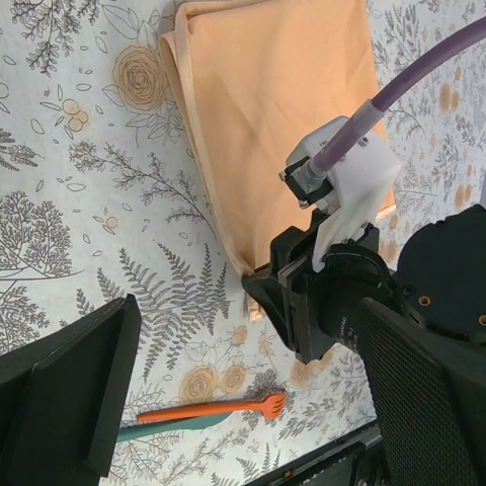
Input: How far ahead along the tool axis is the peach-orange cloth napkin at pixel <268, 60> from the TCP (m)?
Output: 0.253
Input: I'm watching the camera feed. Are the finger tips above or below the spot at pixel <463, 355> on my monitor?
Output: above
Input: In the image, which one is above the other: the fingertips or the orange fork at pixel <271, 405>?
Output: the fingertips
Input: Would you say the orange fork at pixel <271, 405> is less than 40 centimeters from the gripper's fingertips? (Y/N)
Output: Y
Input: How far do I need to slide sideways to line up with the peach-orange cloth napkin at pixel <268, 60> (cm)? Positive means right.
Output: 1.6
